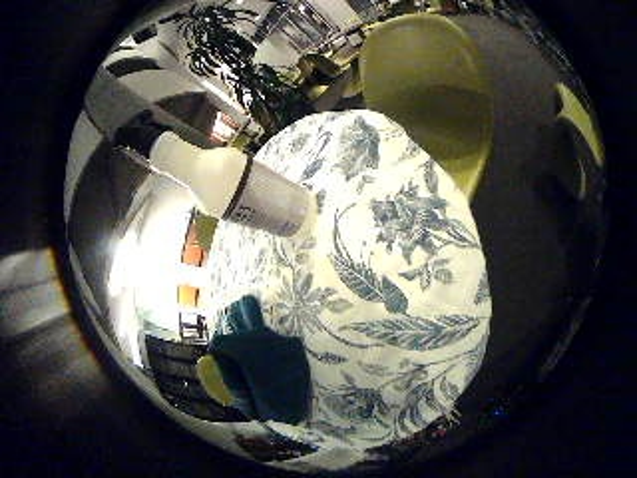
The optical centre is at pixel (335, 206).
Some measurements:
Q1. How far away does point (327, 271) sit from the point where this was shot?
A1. 16.7 cm

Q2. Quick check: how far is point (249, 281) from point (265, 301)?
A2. 7.7 cm

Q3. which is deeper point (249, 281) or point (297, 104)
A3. point (297, 104)

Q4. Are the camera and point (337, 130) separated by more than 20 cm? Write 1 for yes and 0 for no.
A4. 1

